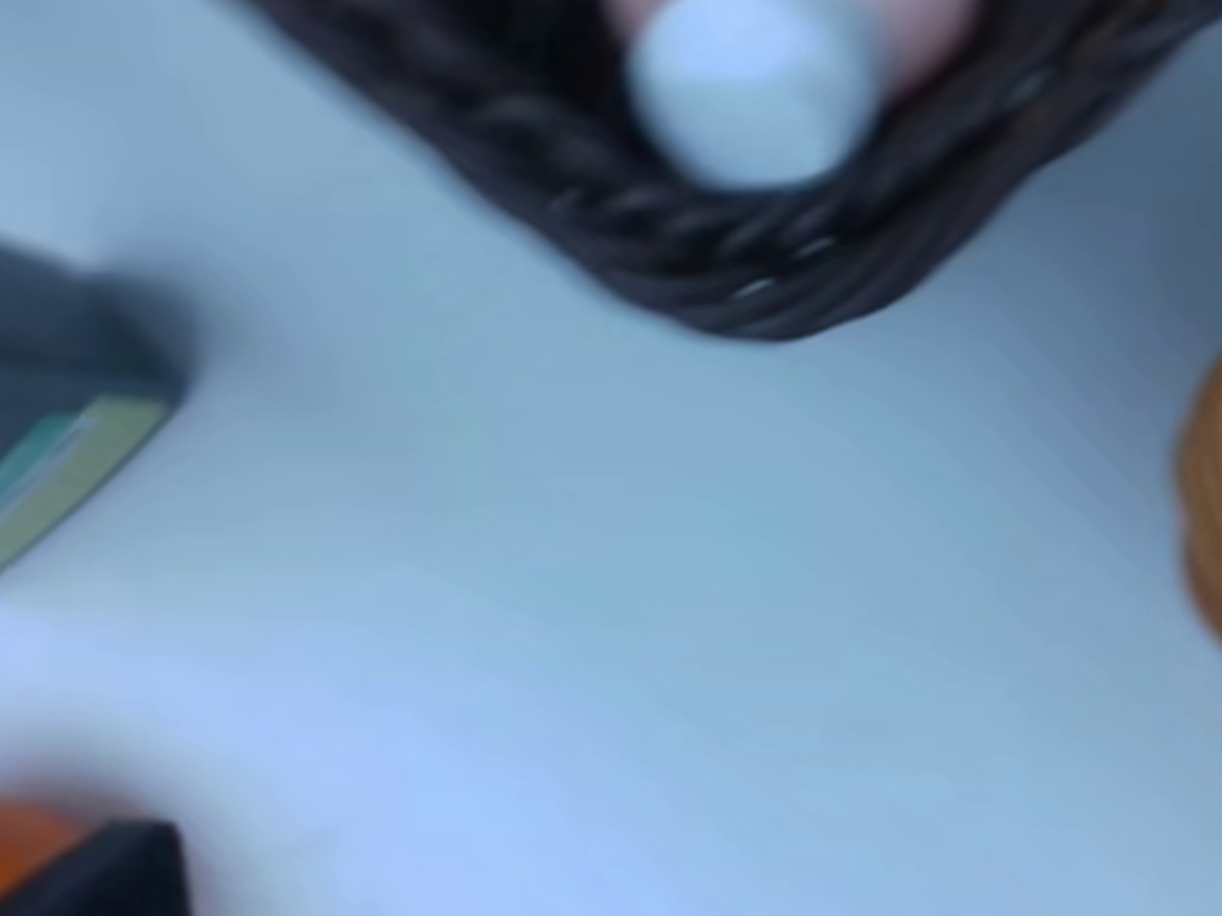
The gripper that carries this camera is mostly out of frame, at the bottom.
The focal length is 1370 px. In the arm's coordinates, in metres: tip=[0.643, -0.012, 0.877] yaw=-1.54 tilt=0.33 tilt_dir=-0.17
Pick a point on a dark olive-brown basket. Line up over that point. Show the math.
Dark olive-brown basket: pixel (501, 69)
Going straight down, the gripper lands at: (673, 643)
Error right in the image ≈ -0.024 m
Error up in the image ≈ 0.085 m
Image right, in the arm's axes = (cos(yaw), sin(yaw)) = (cos(-1.54), sin(-1.54)) = (0.031, -1.000)
Image up, in the arm's axes = (-sin(yaw), cos(yaw)) = (1.000, 0.031)
Move = error right × image right + error up × image up = -0.024 × (0.031, -1.000) + 0.085 × (1.000, 0.031) = (0.084, 0.027) m
New position = tip + move = (0.643, -0.012) + (0.084, 0.027) = (0.727, 0.015) m
Distance to move = √(0.084² + 0.027²) = 0.088 m
Lined up already (within 0.02 m)? 0.088 ≥ 0.02, so no
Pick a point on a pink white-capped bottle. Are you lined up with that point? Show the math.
Pink white-capped bottle: pixel (764, 81)
Going straight down, the gripper lands at: (673, 643)
Error right in the image ≈ 0.008 m
Error up in the image ≈ 0.083 m
Image right, in the arm's axes = (cos(yaw), sin(yaw)) = (cos(-1.54), sin(-1.54)) = (0.031, -1.000)
Image up, in the arm's axes = (-sin(yaw), cos(yaw)) = (1.000, 0.031)
Move = error right × image right + error up × image up = 0.008 × (0.031, -1.000) + 0.083 × (1.000, 0.031) = (0.083, -0.005) m
New position = tip + move = (0.643, -0.012) + (0.083, -0.005) = (0.726, -0.017) m
Distance to move = √(0.083² + (-0.005)²) = 0.083 m
Lined up (within 0.02 m)? 0.083 ≥ 0.02, so no
